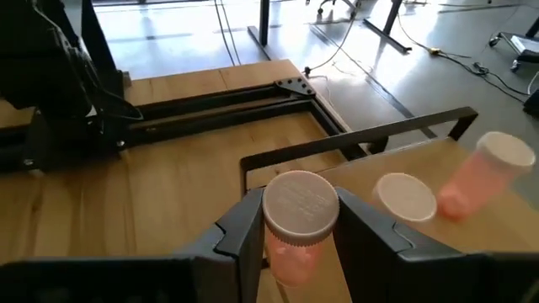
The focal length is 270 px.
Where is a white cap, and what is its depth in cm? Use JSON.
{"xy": [508, 150], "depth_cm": 15.1}
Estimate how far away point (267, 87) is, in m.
0.510
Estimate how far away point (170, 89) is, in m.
0.510
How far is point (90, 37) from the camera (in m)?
0.975
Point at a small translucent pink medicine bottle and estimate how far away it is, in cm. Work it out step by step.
Position in the image: (300, 198)
Opposite edges: (270, 231), (334, 224)
Apparent span = sqrt((334 - 270)^2 + (231 - 224)^2) = 64 px
Actual span: about 2.1 cm
Depth = focal length * actual span / apparent span = 270 * 2.1 / 64 = 8.9 cm
